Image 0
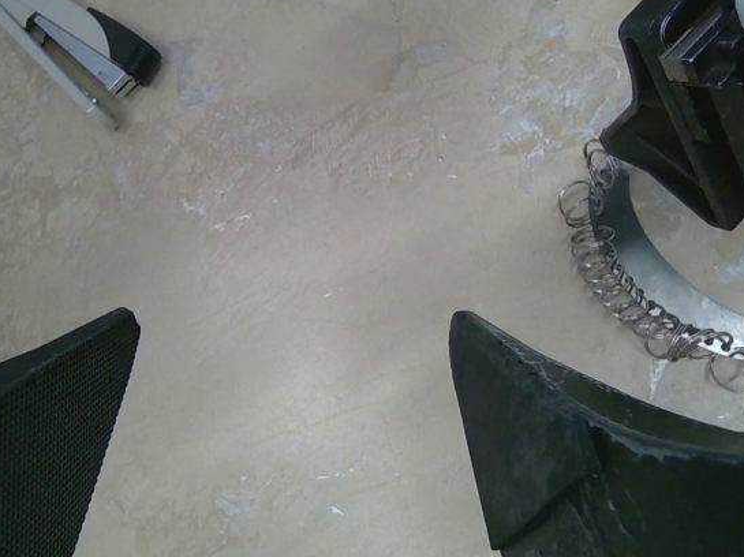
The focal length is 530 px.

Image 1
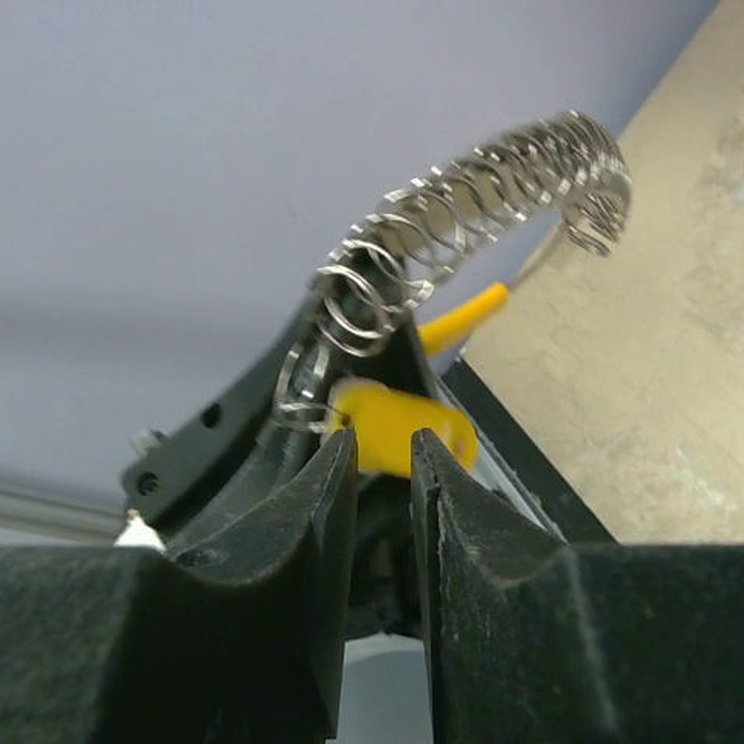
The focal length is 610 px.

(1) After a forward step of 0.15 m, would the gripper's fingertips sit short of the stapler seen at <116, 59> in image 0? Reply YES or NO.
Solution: YES
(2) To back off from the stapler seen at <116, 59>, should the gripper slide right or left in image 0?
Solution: right
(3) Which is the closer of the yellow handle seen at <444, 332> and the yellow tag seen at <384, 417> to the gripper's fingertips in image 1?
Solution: yellow tag
